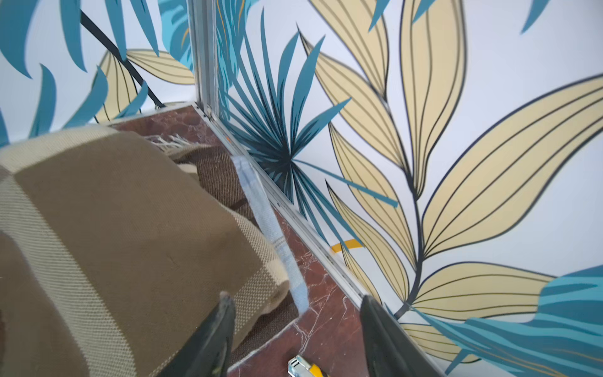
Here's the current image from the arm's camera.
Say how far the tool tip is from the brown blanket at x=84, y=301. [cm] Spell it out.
nineteen centimetres
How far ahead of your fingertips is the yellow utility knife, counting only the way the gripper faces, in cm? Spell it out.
seven centimetres
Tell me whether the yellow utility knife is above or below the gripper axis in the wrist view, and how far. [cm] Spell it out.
down by twenty-one centimetres
